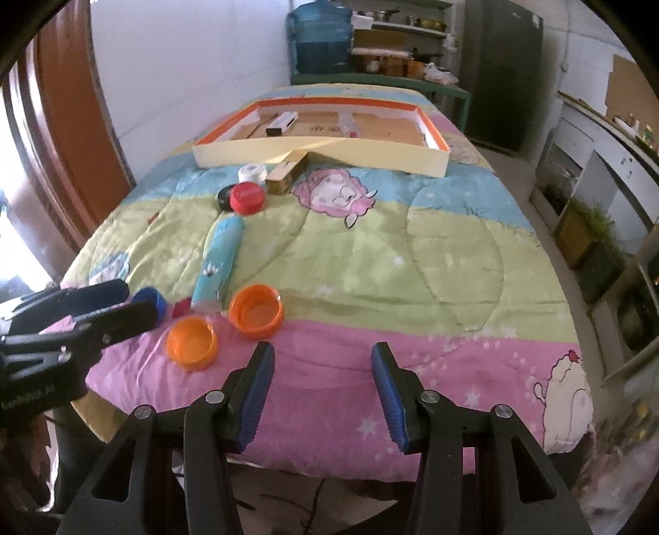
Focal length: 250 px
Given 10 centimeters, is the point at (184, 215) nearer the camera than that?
Nope.
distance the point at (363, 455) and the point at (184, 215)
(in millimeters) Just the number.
237
